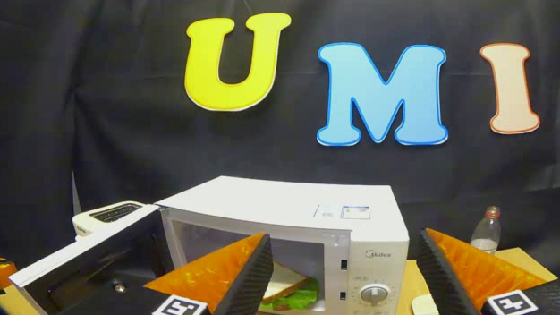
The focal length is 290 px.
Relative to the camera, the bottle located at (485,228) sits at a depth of 17.1 in.
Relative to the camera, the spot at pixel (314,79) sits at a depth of 27.5 in.
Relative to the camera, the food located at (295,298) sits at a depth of 16.5 in.
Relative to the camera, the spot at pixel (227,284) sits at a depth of 4.2 in.
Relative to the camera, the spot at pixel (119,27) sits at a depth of 32.0 in.
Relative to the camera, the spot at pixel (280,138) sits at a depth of 28.9 in.
